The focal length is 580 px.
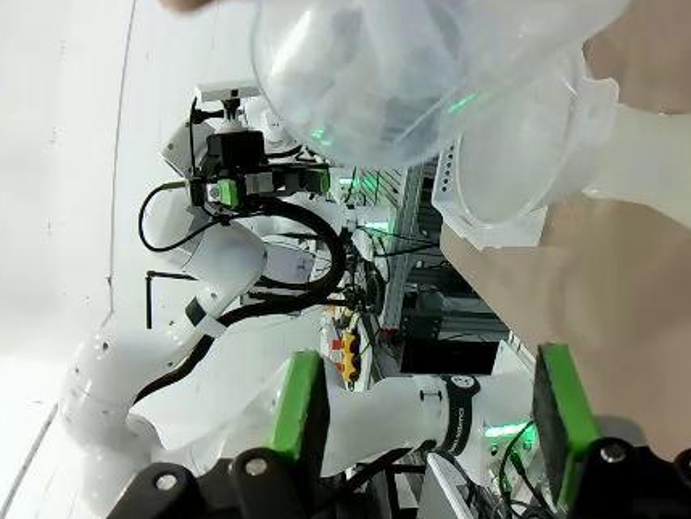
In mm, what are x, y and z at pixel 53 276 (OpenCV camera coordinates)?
(-2360, 161, 4332)

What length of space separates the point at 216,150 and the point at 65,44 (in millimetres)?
4092

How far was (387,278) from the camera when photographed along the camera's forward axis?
6.795 feet

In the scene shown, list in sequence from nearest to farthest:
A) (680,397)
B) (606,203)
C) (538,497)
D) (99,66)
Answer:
(680,397) → (606,203) → (538,497) → (99,66)

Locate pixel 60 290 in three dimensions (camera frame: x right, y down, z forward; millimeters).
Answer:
(-2319, 276, 4368)

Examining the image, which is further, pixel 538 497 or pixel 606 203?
pixel 538 497

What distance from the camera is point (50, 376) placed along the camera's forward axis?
432.5 centimetres

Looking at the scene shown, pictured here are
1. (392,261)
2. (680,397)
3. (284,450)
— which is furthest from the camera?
(392,261)

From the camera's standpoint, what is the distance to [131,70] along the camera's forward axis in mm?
4009

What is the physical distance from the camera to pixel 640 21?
1.520 feet

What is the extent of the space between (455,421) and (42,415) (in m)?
4.062

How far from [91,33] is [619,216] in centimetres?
435.5

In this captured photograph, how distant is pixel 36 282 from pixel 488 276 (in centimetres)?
447.3

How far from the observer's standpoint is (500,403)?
33.46 inches

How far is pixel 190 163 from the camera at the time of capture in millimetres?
647

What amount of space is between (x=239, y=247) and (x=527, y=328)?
37.5cm

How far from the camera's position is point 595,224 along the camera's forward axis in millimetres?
534

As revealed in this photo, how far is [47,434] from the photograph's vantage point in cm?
370.2

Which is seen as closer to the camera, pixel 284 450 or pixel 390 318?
pixel 284 450

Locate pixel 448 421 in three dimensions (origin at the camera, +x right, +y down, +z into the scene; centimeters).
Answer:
(14.9, 24.0, 83.3)

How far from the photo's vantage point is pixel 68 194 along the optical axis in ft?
13.704

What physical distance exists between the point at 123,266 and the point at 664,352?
4451 mm

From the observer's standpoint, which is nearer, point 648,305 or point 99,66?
point 648,305
